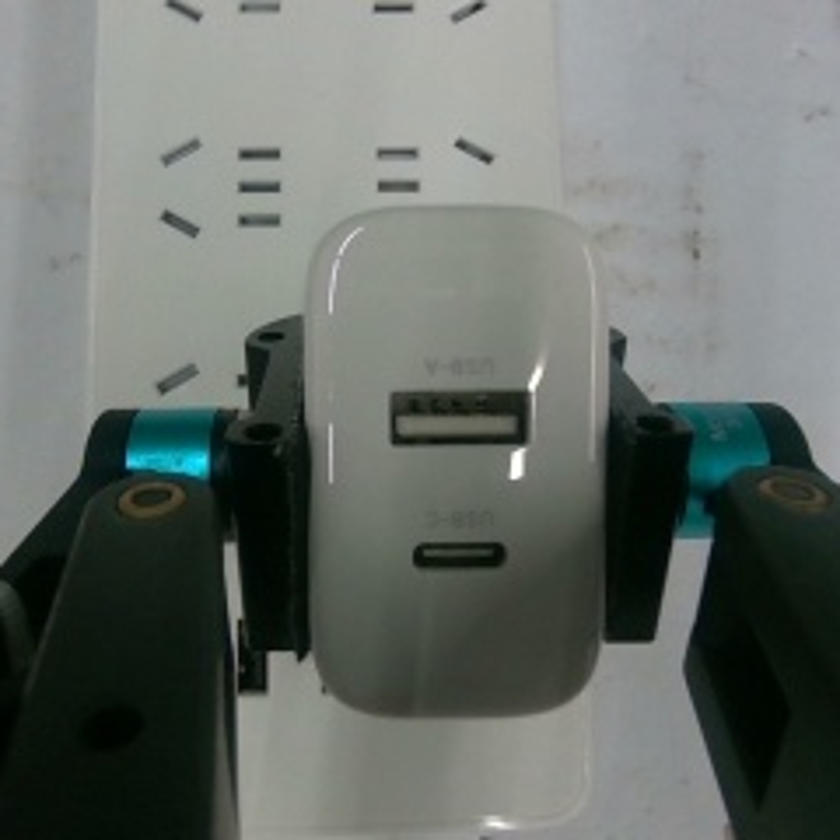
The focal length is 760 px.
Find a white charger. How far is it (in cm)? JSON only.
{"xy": [456, 358], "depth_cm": 8.8}
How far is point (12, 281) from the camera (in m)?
0.165
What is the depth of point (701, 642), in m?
0.080
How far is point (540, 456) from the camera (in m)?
0.088
